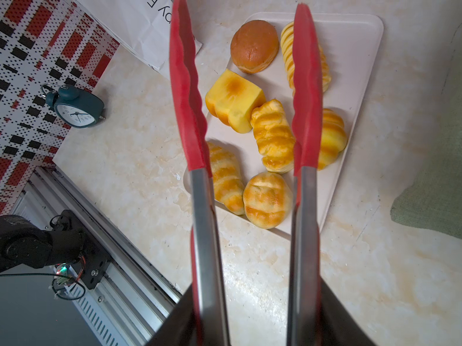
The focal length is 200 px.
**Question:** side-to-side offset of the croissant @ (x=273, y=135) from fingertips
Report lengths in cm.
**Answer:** Right by 2.7cm.

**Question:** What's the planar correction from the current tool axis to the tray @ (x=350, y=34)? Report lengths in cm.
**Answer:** Right by 16.8cm, up by 13.7cm.

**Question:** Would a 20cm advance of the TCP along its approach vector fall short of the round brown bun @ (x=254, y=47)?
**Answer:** Yes.

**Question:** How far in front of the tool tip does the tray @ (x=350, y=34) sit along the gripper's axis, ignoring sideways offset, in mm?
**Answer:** About 360mm.

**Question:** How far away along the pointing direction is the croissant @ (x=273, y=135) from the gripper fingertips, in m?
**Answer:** About 0.239m.

